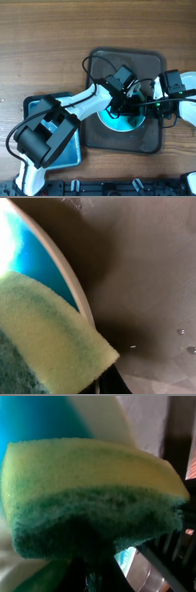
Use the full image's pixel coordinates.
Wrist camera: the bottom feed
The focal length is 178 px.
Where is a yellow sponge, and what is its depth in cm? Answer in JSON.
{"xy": [90, 494], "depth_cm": 6.2}
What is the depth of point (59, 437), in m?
0.074
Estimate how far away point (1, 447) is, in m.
0.063
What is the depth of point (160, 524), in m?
0.074
